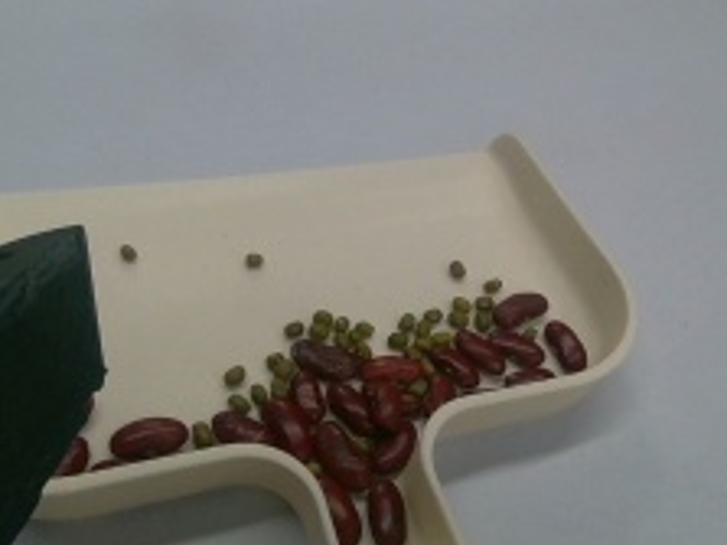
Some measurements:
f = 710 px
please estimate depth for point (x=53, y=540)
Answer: 14.6 centimeters
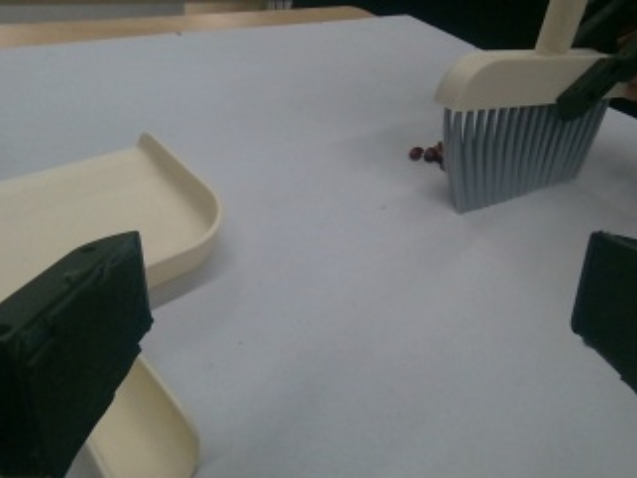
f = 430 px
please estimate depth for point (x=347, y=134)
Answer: 33.5 centimeters
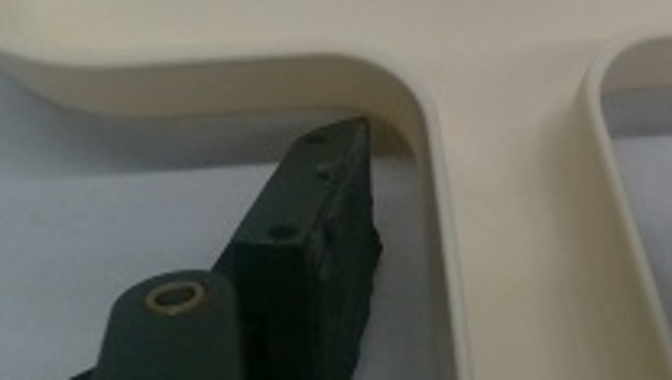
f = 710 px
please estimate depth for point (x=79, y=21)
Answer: 13.4 centimeters
